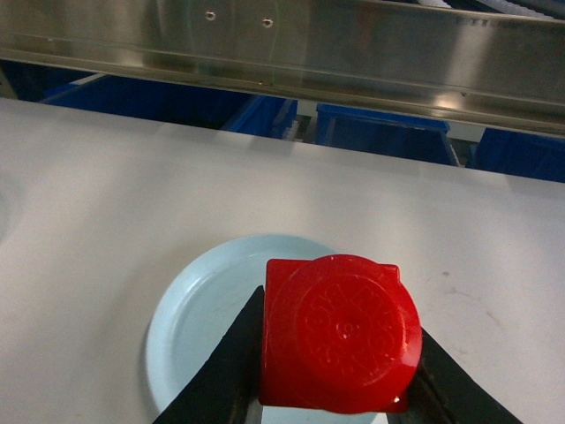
**Question:** The pale blue plate at (199, 328) farther than the red block at (337, 334) by (centimeters)?
**Answer:** 21.3 centimetres.

**Question:** Find the distance between pixel (65, 200) and the camera. Answer in centimeters.
**Answer:** 37.4 centimetres.

**Question:** Under 10 centimetres from the camera, pixel (67, 393)?
**Answer:** No.

**Question:** Which of pixel (290, 245) and pixel (54, 373) is at the greater distance from the camera?
**Answer:** Pixel (290, 245).

**Question:** Roughly how far is pixel (340, 336) from pixel (158, 151) in the actual scene (centimeters)?
**Answer:** 42.5 centimetres.

